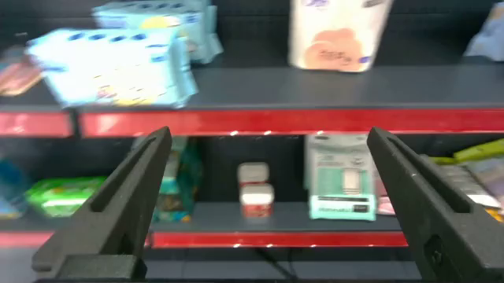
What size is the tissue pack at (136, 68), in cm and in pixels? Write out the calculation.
Actual size ≈ 21.8 cm
Endpoints: (40, 68), (189, 68)
Size in pixels = 189 - 40 = 149 px
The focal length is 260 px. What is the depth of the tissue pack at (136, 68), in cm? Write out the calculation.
Depth = focal length × actual size / size in pixels = 260 × 21.8 / 149 = 38.0 cm
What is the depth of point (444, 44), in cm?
57.6
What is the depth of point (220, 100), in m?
0.417
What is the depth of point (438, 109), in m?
0.395
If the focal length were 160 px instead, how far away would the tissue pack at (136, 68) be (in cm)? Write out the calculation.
Depth = focal length × actual size / size in pixels = 160 × 21.8 / 149 = 23.4 cm
